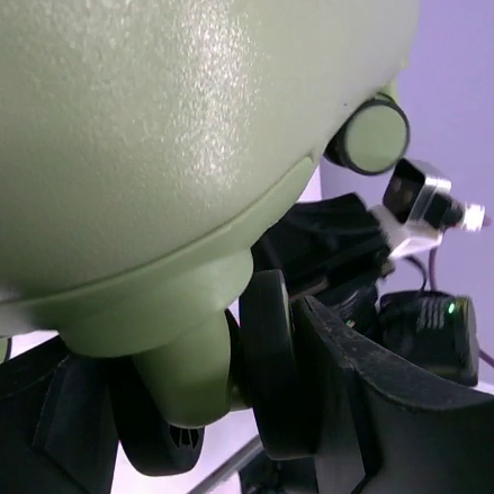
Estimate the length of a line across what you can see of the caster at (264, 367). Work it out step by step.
True size ≈ 1.4 cm
Endpoints: (244, 372), (295, 361)
Apparent size = √((295 - 244)² + (372 - 361)²) = 52 px
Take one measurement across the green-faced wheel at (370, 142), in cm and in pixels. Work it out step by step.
True size ≈ 5.5 cm
Endpoints: (348, 168), (401, 108)
Apparent size = √((401 - 348)² + (168 - 108)²) = 80 px
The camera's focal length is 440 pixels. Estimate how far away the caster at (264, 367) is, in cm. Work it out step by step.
Distance = focal length × true size / apparent size = 440 × 1.4 / 52 = 11.8 cm
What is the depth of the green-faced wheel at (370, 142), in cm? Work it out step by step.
Distance = focal length × true size / apparent size = 440 × 5.5 / 80 = 30.2 cm
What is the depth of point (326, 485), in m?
0.10
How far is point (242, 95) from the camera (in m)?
0.08
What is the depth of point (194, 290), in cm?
9.7
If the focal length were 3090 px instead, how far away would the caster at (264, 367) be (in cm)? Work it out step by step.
Distance = focal length × true size / apparent size = 3090 × 1.4 / 52 = 83.2 cm
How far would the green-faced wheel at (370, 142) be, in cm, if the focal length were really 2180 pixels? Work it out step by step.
Distance = focal length × true size / apparent size = 2180 × 5.5 / 80 = 149.9 cm
